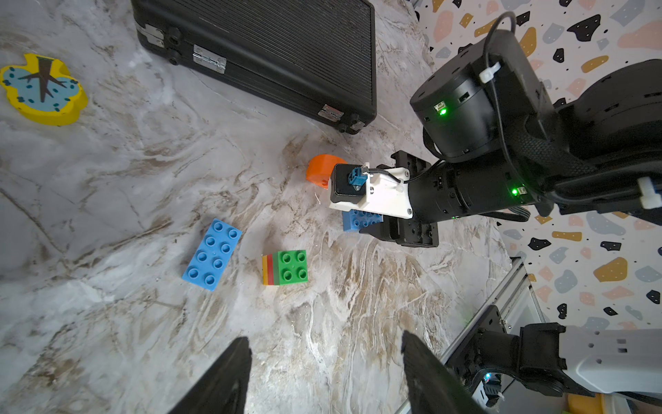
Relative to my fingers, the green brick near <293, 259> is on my left.
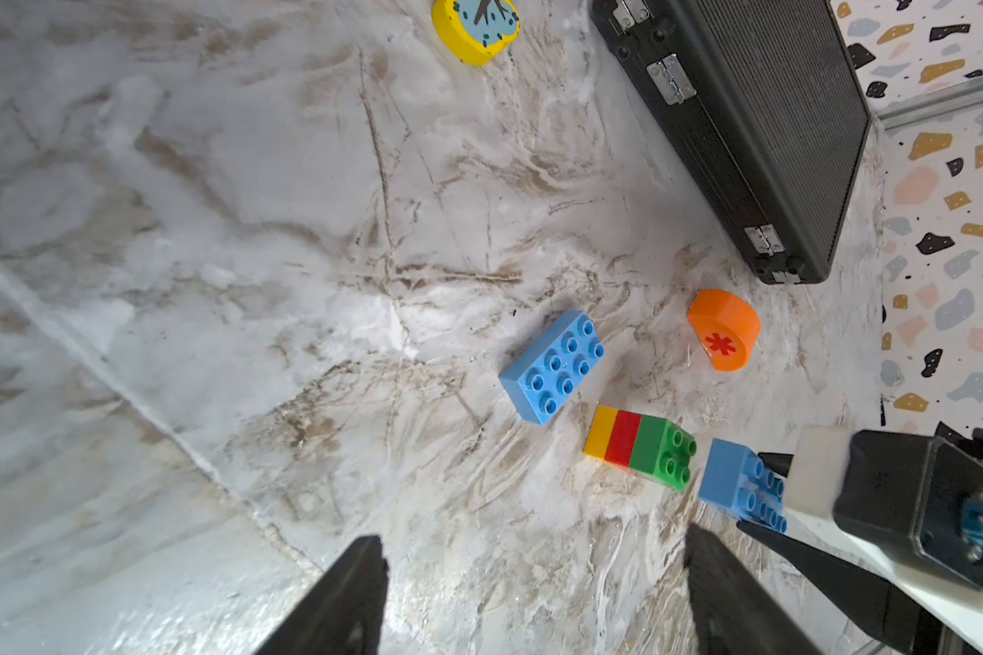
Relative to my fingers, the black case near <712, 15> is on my right.
